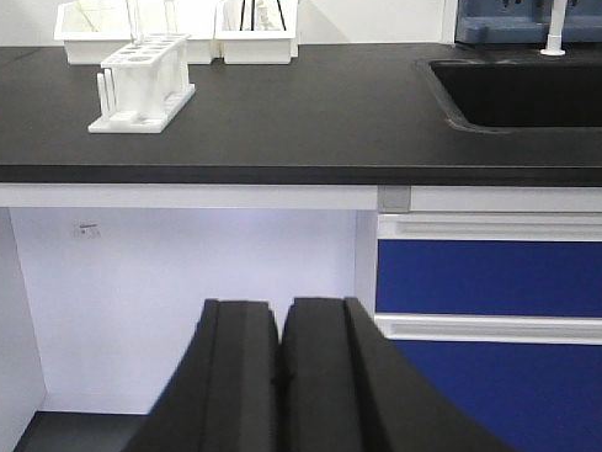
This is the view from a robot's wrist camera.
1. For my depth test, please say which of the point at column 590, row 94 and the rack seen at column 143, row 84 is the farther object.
point at column 590, row 94
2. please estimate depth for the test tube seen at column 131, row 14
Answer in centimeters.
115.8
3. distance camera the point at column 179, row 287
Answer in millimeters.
1242
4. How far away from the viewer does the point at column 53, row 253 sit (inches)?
47.7
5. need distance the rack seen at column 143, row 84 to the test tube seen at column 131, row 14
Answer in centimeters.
43.6
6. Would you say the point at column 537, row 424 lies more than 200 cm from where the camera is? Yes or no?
No
